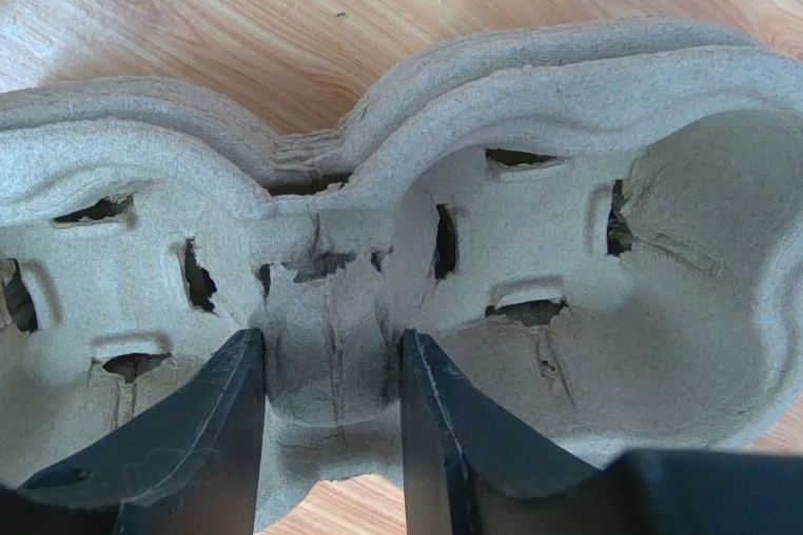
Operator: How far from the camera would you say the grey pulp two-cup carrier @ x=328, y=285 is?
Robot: 13.0 cm
